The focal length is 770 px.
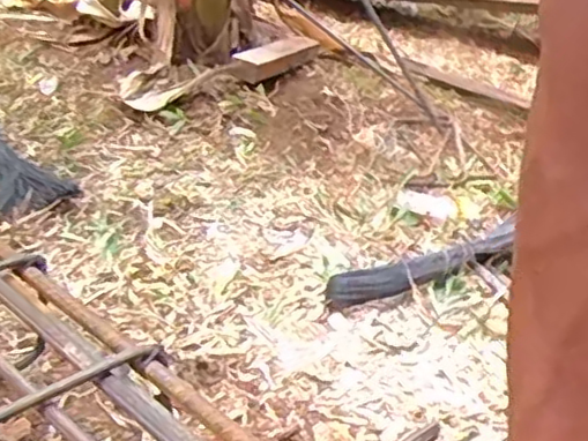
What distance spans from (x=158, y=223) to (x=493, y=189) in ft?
1.730

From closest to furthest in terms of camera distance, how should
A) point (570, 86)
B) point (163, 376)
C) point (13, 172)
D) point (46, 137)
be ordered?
point (570, 86), point (163, 376), point (13, 172), point (46, 137)

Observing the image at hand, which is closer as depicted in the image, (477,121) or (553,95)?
(553,95)

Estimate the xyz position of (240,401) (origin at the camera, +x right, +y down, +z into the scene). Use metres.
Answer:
(-0.051, 0.174, 0.737)

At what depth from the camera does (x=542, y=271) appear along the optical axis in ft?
0.790

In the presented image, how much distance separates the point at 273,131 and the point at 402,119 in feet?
0.871

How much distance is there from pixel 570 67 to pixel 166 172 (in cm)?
97.5

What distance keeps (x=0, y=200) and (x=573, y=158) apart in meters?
0.898

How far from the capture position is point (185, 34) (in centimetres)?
133.1

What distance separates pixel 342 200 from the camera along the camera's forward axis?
1.118 m

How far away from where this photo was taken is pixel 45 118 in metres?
1.223

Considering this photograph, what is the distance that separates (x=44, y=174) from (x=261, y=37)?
616mm

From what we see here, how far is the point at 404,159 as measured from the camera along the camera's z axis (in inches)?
51.06

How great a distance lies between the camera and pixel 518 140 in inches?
56.51

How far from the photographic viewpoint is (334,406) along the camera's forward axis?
75.3 cm

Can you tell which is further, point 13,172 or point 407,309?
point 13,172

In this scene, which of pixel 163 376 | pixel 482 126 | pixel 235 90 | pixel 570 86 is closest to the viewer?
pixel 570 86

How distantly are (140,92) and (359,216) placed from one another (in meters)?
0.436

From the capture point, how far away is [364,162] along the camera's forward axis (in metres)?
1.257

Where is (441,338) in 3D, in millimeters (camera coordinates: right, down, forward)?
(167, 134, 873)

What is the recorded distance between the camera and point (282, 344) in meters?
0.833

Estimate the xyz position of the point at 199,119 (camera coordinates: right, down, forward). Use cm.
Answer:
(-15.8, -16.9, 127.6)

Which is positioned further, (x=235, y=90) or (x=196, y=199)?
(x=235, y=90)
